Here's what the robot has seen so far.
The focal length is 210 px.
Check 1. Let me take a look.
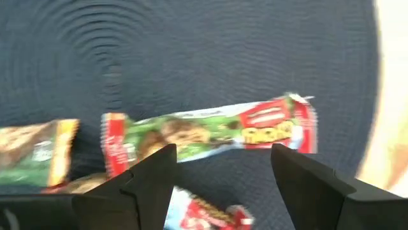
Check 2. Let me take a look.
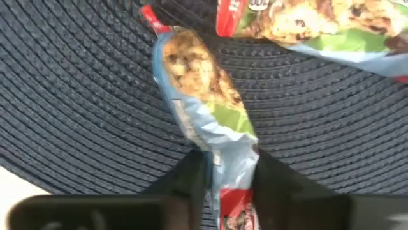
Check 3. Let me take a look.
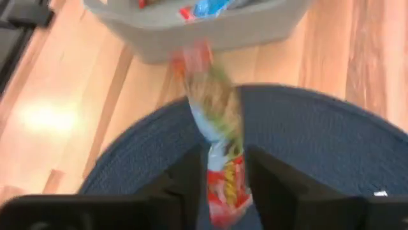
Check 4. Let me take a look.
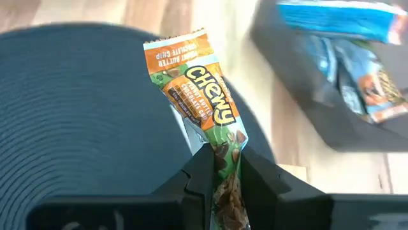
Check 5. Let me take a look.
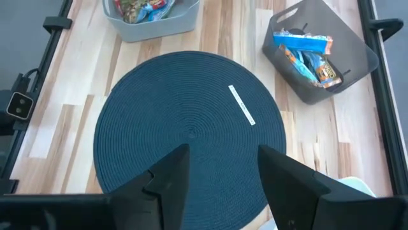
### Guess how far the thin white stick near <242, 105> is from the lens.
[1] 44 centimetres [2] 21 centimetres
[1]

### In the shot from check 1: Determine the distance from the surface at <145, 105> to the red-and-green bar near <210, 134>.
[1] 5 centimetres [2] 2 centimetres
[1]

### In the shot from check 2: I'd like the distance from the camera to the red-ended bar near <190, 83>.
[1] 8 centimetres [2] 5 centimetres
[1]

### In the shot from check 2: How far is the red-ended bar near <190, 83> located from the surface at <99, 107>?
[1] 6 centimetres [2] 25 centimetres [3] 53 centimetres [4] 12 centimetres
[1]

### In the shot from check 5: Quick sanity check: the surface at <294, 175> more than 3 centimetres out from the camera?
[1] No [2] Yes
[2]

